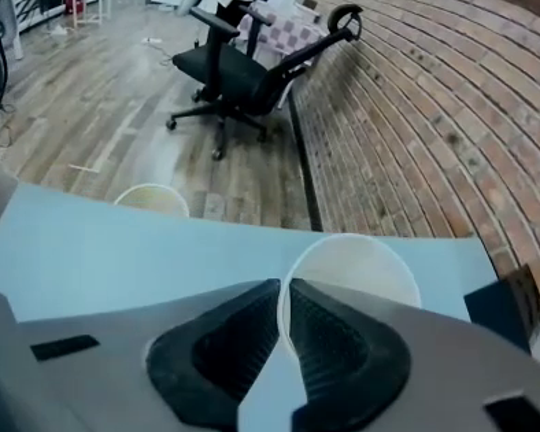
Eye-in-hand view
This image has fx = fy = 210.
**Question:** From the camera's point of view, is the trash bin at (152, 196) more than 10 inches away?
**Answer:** yes

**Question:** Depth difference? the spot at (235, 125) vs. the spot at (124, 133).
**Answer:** ~13.7 inches

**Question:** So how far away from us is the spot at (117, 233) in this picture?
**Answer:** ~7.0 inches

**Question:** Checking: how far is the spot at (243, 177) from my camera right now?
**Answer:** ~48.2 inches

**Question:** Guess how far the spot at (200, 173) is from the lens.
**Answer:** ~44.9 inches

